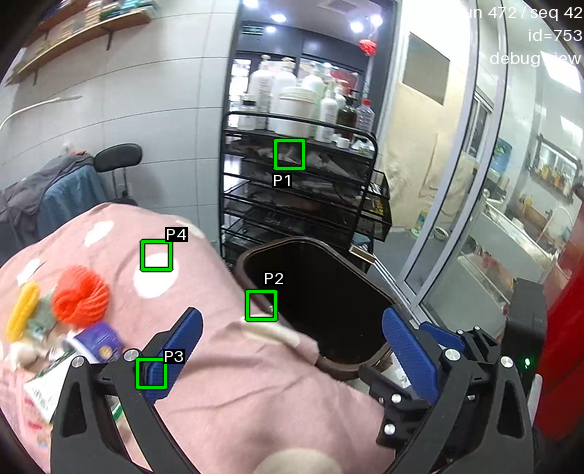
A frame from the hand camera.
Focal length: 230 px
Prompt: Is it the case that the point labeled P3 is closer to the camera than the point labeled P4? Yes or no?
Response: Yes

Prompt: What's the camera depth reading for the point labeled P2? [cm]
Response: 32.3 cm

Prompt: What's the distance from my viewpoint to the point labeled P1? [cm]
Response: 60.9 cm

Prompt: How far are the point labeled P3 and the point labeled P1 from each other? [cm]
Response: 63.1 cm

